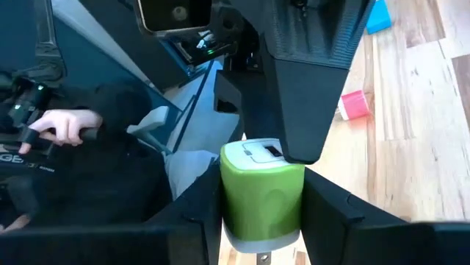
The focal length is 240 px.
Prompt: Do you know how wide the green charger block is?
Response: roughly 0.027 meters

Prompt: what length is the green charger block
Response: roughly 0.042 meters

